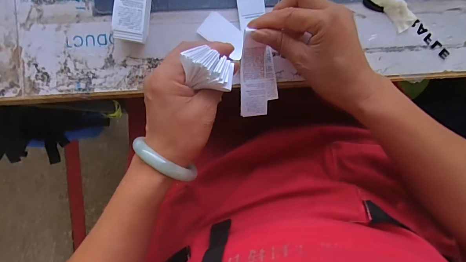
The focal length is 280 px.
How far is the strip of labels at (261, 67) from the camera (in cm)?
31.6
